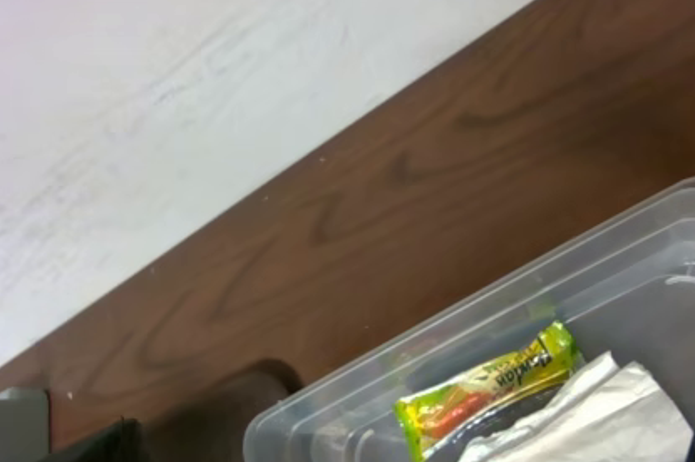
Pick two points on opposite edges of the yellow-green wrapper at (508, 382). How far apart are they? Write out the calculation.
True span ~ 12.9 cm
Edges: (406, 434), (576, 349)
Span in pixels = sqrt((576 - 406)**2 + (434 - 349)**2) = 190 px
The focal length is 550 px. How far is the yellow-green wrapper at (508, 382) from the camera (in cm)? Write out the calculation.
Distance = focal length * true span / span in pixels = 550 * 12.9 / 190 = 37.3 cm
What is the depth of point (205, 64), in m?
0.430
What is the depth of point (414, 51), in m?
0.482
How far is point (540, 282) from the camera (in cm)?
31.3
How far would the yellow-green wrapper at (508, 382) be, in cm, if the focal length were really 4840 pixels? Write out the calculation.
Distance = focal length * true span / span in pixels = 4840 * 12.9 / 190 = 328.6 cm
